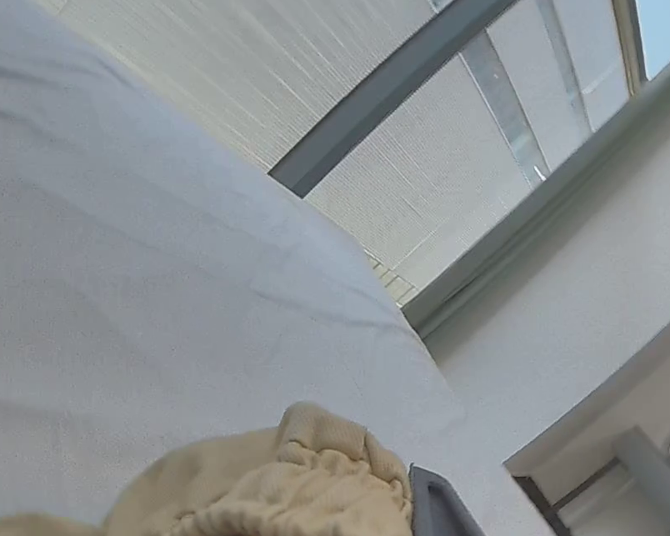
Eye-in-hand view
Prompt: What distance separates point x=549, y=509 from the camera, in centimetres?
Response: From the lens, point x=549, y=509 is about 199.2 cm away.

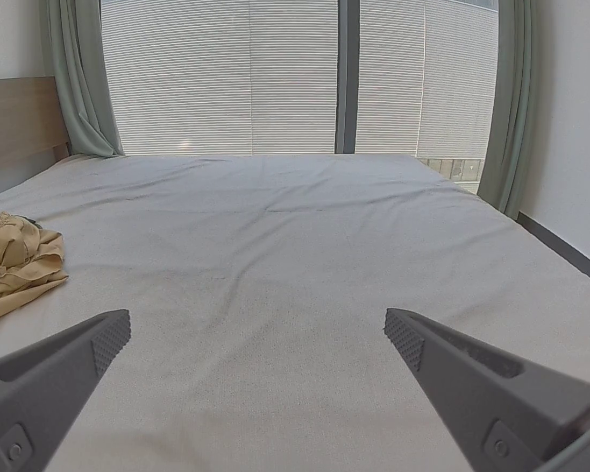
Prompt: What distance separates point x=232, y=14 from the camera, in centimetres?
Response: From the lens, point x=232, y=14 is about 112.1 cm away.

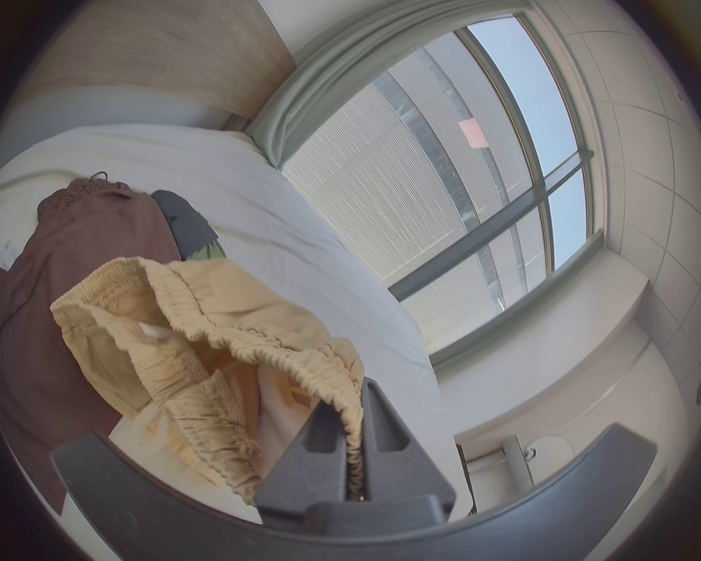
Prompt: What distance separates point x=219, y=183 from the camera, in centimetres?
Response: From the lens, point x=219, y=183 is about 44.7 cm away.

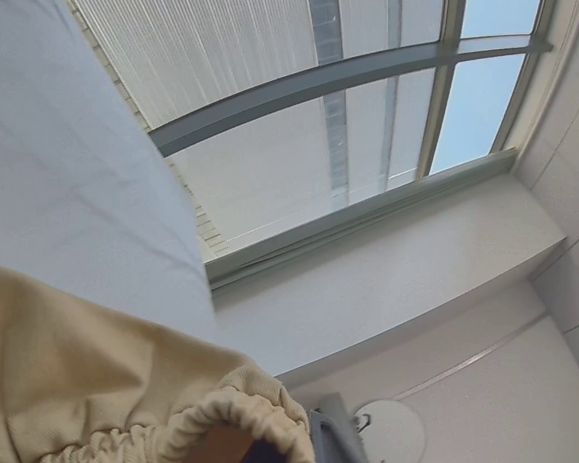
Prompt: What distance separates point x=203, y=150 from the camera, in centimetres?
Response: From the lens, point x=203, y=150 is about 141.0 cm away.

